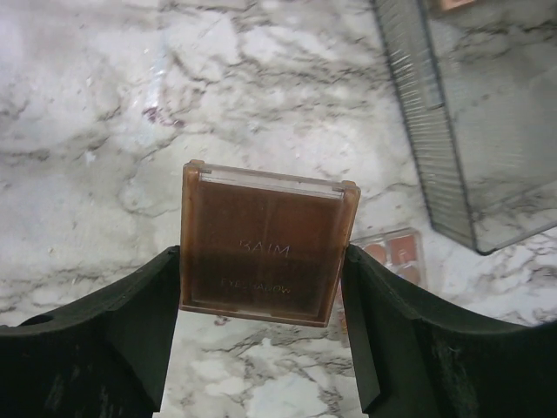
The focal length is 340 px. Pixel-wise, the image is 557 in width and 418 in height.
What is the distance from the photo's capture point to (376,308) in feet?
0.351

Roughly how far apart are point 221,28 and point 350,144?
105mm

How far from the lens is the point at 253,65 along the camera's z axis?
20.6cm

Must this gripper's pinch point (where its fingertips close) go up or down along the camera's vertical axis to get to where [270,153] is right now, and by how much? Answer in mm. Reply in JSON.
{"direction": "up", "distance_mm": 56}

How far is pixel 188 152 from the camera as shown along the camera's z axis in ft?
0.690

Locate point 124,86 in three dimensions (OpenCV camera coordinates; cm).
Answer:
(-9.3, -7.4, 20.0)

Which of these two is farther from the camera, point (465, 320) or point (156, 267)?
point (156, 267)

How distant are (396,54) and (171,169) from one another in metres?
0.154

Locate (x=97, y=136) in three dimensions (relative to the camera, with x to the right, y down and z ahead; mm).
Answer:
(-111, -45, 203)

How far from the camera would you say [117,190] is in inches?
8.26

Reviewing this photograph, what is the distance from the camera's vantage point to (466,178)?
23.2 cm

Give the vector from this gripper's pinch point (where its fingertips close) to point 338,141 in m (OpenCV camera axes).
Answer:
(0.042, -0.064, 0.070)

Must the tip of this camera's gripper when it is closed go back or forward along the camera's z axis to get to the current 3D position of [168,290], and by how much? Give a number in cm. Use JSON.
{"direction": "back", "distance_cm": 2.4}

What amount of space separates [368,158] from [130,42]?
0.527 feet

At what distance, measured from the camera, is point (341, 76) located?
21.2 centimetres

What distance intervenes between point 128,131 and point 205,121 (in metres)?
0.047

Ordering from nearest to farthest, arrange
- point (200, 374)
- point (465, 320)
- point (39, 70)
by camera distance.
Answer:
1. point (465, 320)
2. point (39, 70)
3. point (200, 374)

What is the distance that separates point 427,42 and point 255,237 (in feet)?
0.427

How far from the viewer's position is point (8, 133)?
19.8 centimetres

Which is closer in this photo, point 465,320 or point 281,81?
point 465,320

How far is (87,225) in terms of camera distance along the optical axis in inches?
8.33

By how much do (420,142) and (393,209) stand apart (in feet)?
0.153

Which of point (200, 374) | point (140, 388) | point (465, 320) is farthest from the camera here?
point (200, 374)

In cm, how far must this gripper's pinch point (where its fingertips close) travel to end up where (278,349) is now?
11.9

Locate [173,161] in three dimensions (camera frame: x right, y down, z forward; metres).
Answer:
(-0.066, -0.031, 0.210)

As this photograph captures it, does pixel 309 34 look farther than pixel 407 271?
No

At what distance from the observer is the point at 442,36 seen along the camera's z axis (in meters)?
0.214
